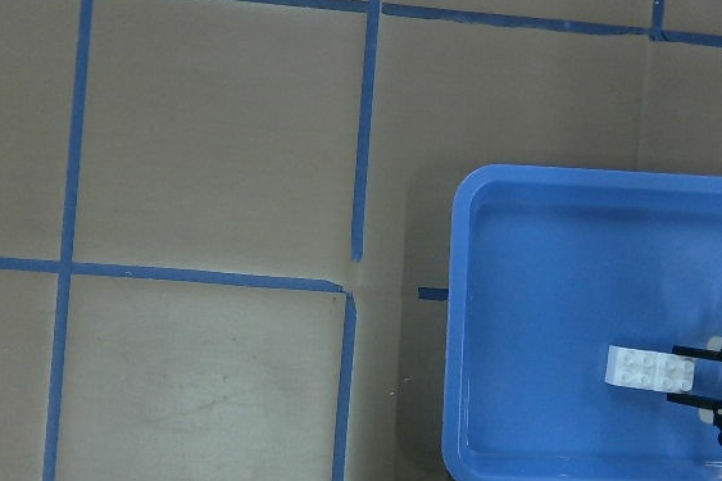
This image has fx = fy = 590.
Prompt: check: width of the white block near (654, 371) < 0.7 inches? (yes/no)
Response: No

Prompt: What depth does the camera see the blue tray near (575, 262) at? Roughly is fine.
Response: The distance from the camera to the blue tray near (575, 262) is 20 inches.

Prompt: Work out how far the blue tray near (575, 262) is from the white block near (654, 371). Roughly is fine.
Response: Taking depth into account, the blue tray near (575, 262) and the white block near (654, 371) are 4 inches apart.

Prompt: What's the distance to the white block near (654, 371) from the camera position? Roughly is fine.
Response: The range from the camera to the white block near (654, 371) is 20 inches.

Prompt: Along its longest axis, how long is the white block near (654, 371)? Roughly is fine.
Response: At full length, the white block near (654, 371) measures close to 3 inches.

